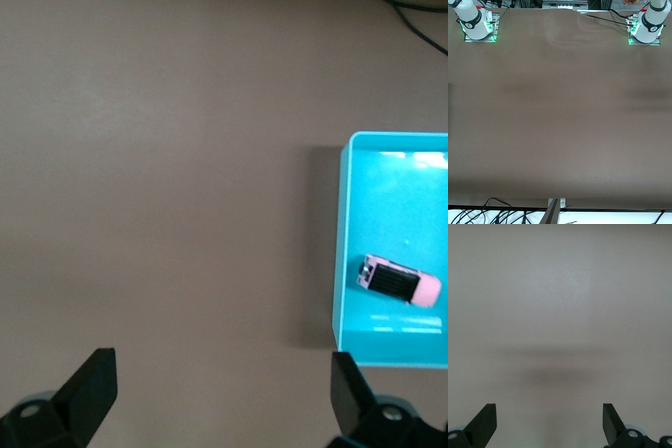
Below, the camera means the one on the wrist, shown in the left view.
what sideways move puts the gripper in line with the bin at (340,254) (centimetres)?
right: 14.8 centimetres

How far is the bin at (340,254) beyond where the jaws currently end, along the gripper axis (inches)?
approx. 15.1 inches

